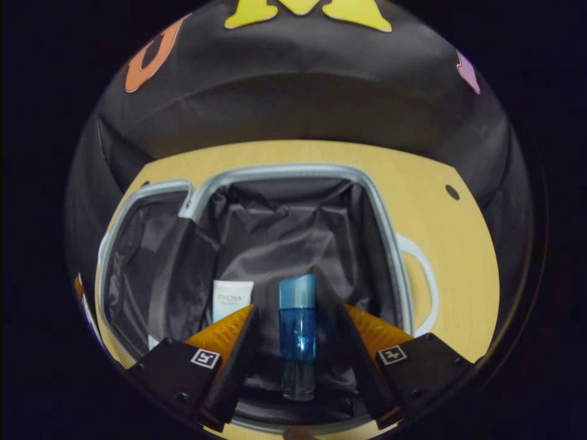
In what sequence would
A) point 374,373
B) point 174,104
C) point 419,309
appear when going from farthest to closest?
point 174,104 → point 419,309 → point 374,373

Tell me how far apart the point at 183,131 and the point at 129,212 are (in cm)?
29.6

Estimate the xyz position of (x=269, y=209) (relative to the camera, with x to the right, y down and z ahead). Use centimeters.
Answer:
(-3.4, -1.8, 29.4)

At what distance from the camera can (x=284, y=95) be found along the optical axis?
1.391ft

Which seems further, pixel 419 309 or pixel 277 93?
pixel 277 93

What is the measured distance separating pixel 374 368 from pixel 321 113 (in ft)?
1.924

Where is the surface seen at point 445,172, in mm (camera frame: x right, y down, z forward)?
(428, -166, 438)

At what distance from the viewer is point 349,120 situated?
0.493 meters

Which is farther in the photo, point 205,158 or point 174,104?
point 205,158

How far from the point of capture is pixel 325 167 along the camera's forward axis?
0.261 meters

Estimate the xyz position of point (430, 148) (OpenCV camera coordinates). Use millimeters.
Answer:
(446, -283, 514)

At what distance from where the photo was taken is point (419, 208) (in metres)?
0.356

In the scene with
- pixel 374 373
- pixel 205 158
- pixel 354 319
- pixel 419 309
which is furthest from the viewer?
pixel 205 158

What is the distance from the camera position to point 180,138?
1.459 feet

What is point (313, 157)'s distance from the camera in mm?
467

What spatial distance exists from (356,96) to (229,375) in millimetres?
614

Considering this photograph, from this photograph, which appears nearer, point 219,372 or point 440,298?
point 219,372

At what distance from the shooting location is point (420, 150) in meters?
0.529

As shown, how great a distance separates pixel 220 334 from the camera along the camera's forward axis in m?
0.094

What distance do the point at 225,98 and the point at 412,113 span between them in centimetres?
50.6

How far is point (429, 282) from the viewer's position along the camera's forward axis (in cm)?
25.7

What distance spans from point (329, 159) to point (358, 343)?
0.448m

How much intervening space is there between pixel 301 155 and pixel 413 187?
0.905 feet
